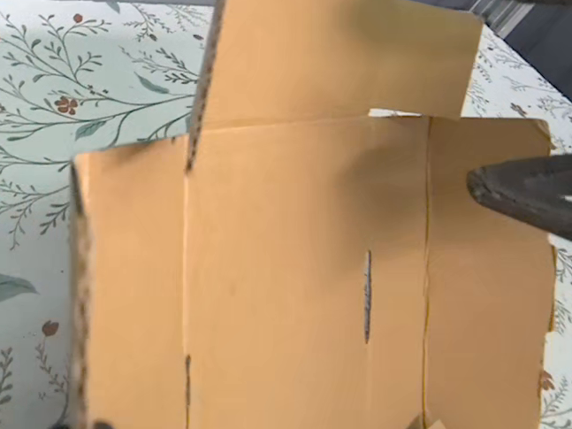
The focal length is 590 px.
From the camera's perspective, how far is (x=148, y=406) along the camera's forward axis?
12.4cm

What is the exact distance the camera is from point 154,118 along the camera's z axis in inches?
15.42

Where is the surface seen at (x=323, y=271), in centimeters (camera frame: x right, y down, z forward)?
(0.9, 1.7, 21.4)

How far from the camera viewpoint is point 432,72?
25.2 cm

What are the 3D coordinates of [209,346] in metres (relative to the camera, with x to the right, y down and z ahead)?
(-0.019, 0.030, 0.152)

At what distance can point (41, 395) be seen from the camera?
0.818 ft

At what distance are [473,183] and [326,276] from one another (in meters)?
0.054

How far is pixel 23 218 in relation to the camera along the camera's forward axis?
29.1 cm

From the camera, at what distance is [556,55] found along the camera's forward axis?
32.81 inches

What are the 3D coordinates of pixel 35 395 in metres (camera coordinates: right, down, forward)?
(-0.105, 0.074, 0.248)

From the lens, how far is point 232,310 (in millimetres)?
162

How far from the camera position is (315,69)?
180 millimetres

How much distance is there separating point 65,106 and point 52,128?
0.023 m

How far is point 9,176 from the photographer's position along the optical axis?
29.9 cm

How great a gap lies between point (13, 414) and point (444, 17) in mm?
221
